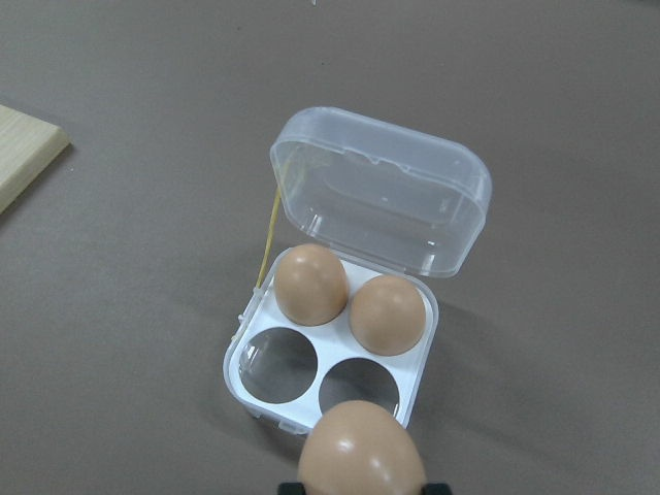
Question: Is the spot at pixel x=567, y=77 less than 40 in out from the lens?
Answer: yep

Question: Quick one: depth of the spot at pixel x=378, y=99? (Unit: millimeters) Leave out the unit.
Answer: 417

